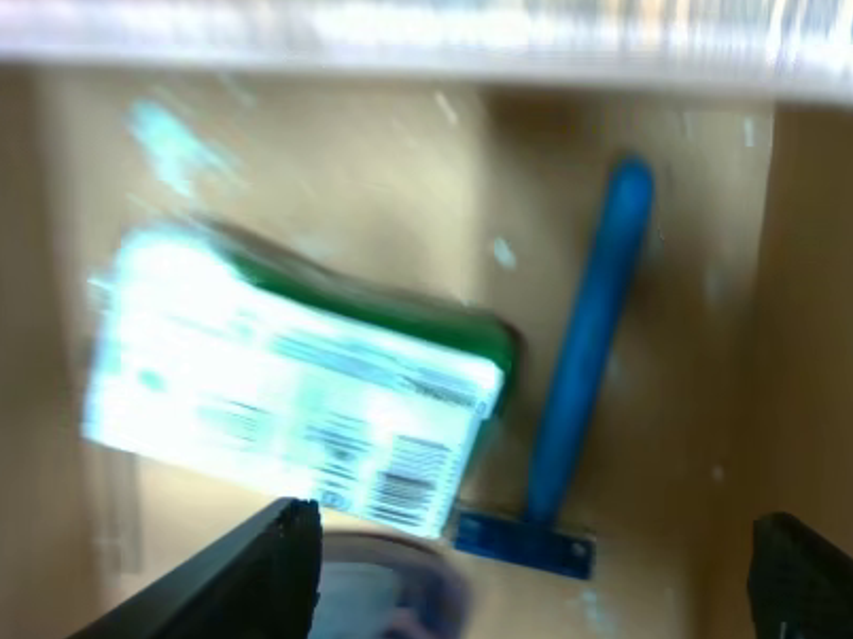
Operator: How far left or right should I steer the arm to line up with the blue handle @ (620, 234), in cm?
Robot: 2.3 cm to the right
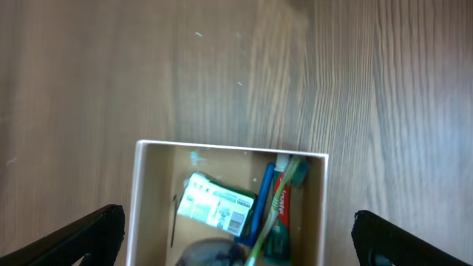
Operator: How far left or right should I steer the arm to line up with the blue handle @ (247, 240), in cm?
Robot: 1.3 cm to the right
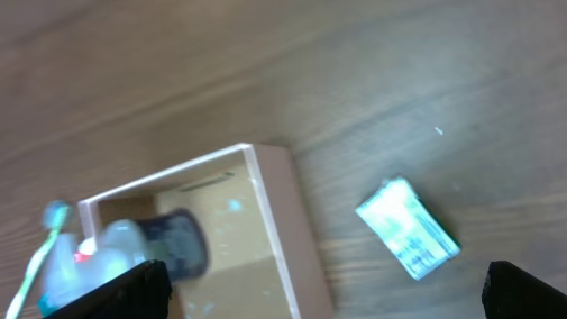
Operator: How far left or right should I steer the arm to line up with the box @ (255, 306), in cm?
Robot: 7.5 cm to the left
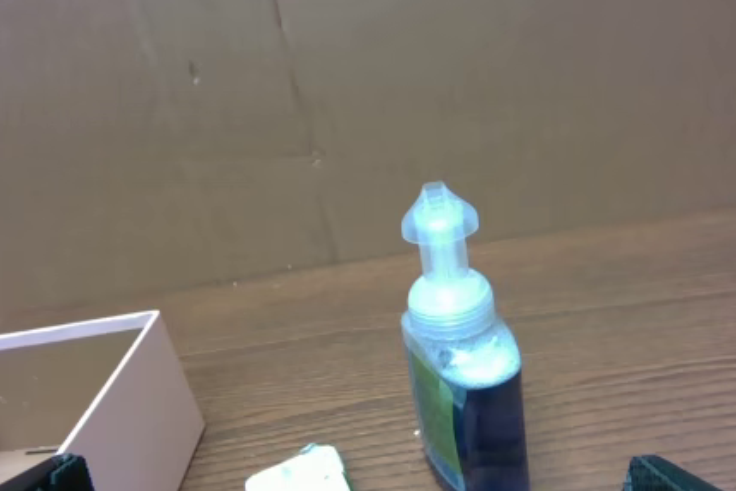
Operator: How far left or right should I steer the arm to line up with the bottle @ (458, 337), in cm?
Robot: 5.2 cm to the right
